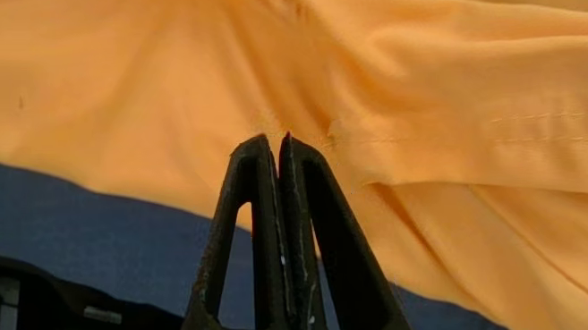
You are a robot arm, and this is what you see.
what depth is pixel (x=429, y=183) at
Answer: 17.3 cm
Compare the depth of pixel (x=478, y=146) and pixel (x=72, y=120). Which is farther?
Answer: pixel (x=72, y=120)
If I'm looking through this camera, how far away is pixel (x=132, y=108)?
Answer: 18.7 cm
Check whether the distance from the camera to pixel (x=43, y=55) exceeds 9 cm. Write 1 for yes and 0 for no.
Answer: 1
